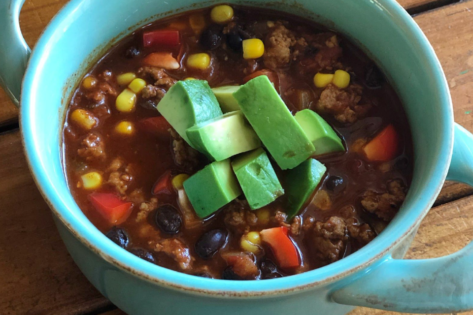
Looking through the camera, the turkey chili in bowl is about 10.3 in away.
The z-distance from the camera to the diced avocado @ (273, 122) is 10.2 in.
The estimated depth of the black bean @ (210, 243) from the camera is 10.0 in.
Between the black bean @ (210, 243) and the diced red pepper @ (111, 206), the distance is 1.5 in.
Seen from the camera, the diced red pepper @ (111, 206) lies at a depth of 10.4 in.
Depth-wise, of the surface at (220, 261) and the surface at (108, 253), the nearer is the surface at (108, 253).
Measured from the camera, the surface at (220, 66) is 11.7 in away.
Looking through the camera, the surface at (443, 206) is about 11.6 in away.
